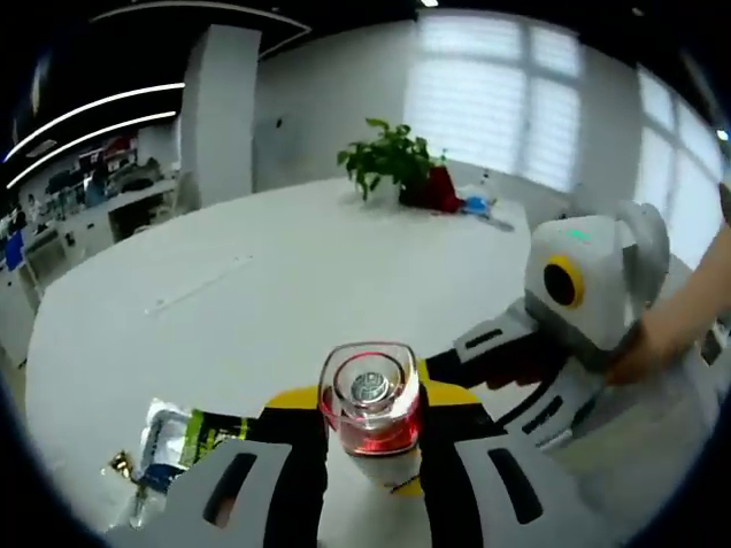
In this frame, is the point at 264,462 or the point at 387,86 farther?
the point at 387,86

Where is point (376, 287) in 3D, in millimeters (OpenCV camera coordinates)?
(20, 25, 444)

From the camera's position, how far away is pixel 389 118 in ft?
7.06

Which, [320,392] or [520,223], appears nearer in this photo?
[320,392]

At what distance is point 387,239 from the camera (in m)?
0.64

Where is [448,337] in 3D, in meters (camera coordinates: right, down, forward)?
(0.123, 0.094, 0.340)

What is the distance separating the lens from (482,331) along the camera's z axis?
15.5cm

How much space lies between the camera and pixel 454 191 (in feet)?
3.20

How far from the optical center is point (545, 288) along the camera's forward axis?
0.342ft

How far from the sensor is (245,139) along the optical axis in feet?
7.60

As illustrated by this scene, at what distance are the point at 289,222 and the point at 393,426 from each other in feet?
2.35

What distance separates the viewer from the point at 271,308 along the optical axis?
37.1cm

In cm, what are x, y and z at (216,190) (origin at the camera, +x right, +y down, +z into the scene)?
(-170.3, -95.0, 229.8)

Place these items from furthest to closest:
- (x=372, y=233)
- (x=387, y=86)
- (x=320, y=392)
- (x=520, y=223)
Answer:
(x=387, y=86)
(x=520, y=223)
(x=372, y=233)
(x=320, y=392)

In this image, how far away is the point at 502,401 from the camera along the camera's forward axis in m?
0.24

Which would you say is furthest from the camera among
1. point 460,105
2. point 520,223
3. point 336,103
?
point 336,103

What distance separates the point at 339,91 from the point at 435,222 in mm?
2450

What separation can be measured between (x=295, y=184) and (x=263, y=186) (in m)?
0.72

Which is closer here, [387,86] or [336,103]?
[387,86]

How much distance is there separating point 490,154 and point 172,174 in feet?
14.91

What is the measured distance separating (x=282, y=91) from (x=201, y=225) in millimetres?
3093

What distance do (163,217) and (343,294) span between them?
208.5cm

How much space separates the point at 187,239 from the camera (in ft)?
1.91
